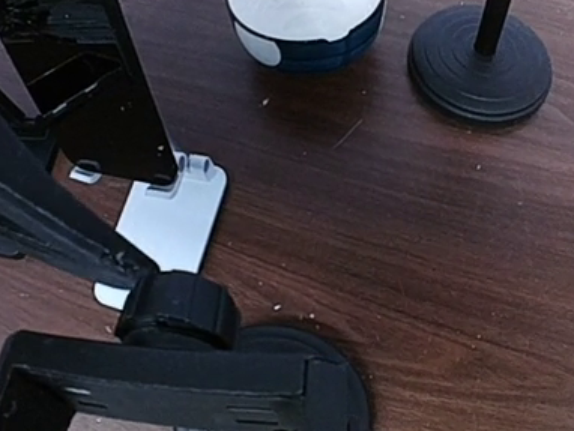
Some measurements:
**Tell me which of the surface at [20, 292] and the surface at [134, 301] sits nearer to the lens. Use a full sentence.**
Measured from the camera, the closer of the surface at [20, 292] and the surface at [134, 301] is the surface at [134, 301].

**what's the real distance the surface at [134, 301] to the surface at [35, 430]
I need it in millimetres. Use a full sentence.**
Measured point to point, the surface at [134, 301] and the surface at [35, 430] are 36 mm apart.

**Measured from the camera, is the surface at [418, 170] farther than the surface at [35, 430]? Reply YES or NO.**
YES

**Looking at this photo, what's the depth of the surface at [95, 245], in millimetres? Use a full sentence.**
The surface at [95, 245] sits 101 mm from the camera.

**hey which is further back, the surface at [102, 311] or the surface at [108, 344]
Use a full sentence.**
Of the pair the surface at [102, 311] and the surface at [108, 344], the one farther out is the surface at [102, 311].

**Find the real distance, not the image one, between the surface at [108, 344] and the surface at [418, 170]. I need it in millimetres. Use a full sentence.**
The estimated distance from the surface at [418, 170] to the surface at [108, 344] is 276 mm.

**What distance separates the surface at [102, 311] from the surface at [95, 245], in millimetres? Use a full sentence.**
As the crow flies, the surface at [102, 311] to the surface at [95, 245] is 242 mm.

